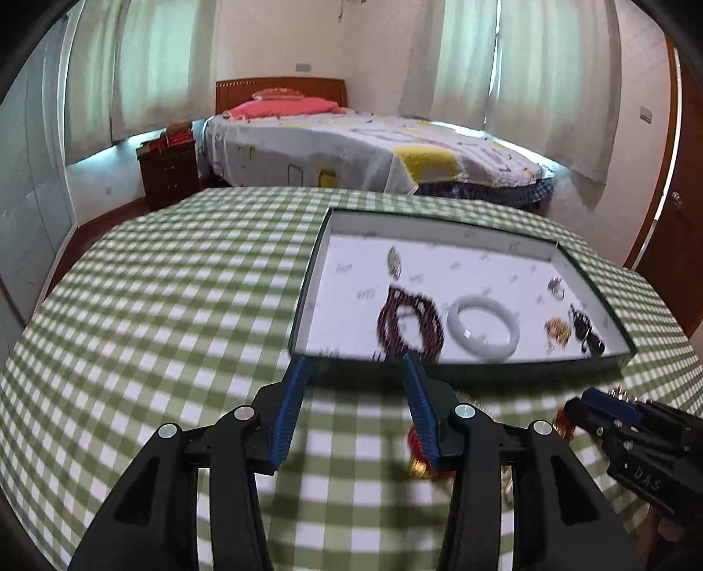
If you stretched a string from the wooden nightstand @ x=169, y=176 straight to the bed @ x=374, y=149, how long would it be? about 176.9cm
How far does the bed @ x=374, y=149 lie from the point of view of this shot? about 54.3cm
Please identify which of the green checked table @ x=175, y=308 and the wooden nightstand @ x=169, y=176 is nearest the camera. the green checked table
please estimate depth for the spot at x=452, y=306 about 22.6cm
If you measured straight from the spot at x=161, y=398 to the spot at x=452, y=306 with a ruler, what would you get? about 24.5cm
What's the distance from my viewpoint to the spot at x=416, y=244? about 32.0cm
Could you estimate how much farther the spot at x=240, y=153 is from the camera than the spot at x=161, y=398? about 98.9cm
